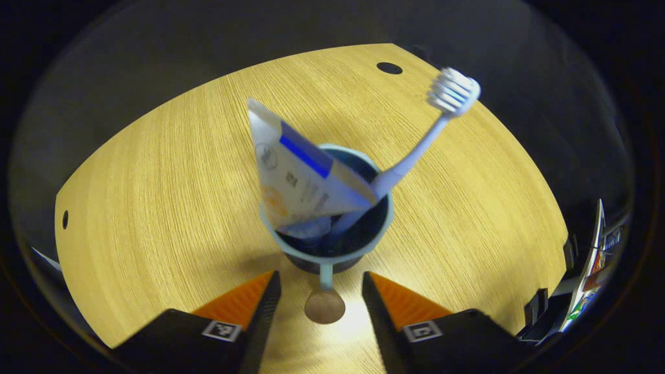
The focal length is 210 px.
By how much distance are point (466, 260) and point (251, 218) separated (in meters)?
0.314

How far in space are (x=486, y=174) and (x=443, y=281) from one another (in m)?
0.227

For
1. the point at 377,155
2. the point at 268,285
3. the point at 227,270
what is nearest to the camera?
the point at 268,285

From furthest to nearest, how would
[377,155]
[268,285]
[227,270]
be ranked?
[377,155], [227,270], [268,285]

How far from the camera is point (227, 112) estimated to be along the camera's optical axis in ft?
1.061

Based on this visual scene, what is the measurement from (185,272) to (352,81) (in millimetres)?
483

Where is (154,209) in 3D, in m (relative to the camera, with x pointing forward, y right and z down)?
(0.241, -0.287, 0.042)

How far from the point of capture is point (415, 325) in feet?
0.213

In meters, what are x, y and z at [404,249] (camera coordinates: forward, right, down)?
(0.245, 0.094, 0.090)

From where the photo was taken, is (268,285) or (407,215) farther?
(407,215)

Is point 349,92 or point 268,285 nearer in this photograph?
point 268,285

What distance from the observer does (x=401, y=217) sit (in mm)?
264

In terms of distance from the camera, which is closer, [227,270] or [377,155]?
[227,270]

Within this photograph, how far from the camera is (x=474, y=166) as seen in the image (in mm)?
307

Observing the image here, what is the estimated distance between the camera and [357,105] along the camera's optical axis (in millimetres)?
345

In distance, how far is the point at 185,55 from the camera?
0.771ft

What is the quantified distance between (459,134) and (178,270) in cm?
54.5

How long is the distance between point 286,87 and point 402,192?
1.009 ft

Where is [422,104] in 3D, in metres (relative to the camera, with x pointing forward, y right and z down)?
(0.362, 0.187, -0.190)

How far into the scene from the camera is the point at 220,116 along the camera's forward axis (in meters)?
0.319

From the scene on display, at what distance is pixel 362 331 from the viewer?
0.643 ft

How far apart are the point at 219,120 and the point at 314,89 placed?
19.1 cm

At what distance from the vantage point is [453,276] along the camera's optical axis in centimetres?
23.0
